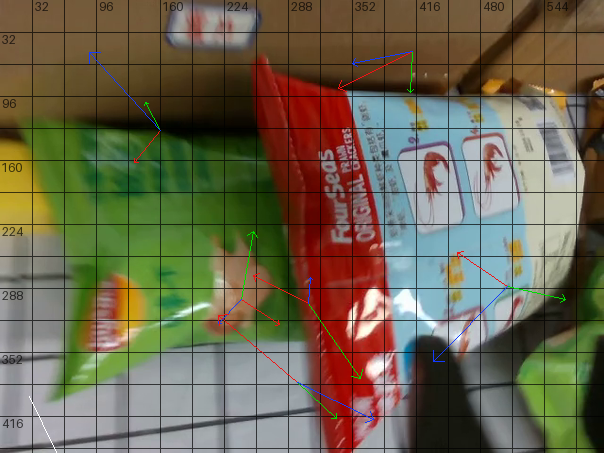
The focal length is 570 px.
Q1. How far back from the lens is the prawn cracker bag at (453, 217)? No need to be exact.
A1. approximately 243 millimetres

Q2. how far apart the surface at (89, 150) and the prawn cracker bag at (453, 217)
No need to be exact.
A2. approximately 166 millimetres

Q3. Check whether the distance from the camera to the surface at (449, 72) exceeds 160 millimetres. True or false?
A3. true

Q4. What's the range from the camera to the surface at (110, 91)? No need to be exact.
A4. approximately 263 millimetres

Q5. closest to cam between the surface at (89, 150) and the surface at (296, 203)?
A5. the surface at (296, 203)

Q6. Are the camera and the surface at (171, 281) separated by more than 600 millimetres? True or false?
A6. false

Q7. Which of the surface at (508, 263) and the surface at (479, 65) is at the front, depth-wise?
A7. the surface at (508, 263)

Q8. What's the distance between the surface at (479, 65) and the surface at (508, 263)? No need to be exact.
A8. approximately 189 millimetres

